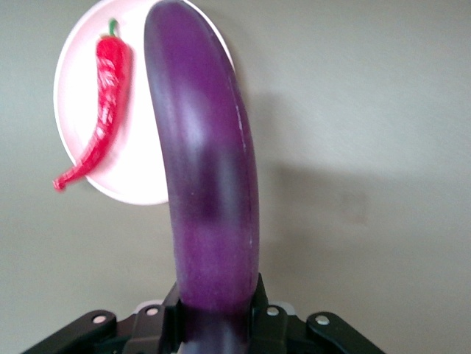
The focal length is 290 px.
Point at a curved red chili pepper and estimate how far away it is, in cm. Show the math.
Position in the image: (113, 51)
Edges: (79, 179), (123, 41)
Span in pixels = √((123 - 79)² + (179 - 41)²) = 145 px
Physical span ≈ 14.2 cm
Distance = focal length · physical span / span in pixels = 290 · 14.2 / 145 = 28.4 cm
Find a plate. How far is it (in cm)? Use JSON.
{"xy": [129, 175], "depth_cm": 29.9}
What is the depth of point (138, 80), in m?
0.29
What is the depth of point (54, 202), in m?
0.34
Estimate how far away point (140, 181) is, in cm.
29.4
